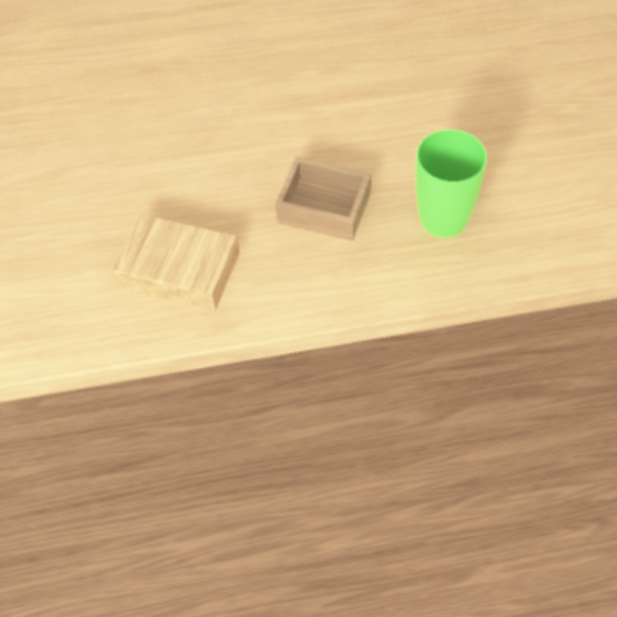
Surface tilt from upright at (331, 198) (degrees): 90
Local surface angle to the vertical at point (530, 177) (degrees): 90
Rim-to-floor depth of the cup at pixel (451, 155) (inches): 3.8
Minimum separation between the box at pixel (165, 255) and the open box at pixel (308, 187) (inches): 2.1
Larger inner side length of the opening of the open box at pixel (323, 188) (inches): 2.8
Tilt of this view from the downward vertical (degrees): 32
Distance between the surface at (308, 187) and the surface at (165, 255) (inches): 6.9
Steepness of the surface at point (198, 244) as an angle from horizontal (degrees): 0
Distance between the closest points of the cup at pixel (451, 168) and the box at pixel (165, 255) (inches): 7.3
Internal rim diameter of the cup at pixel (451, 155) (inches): 2.6
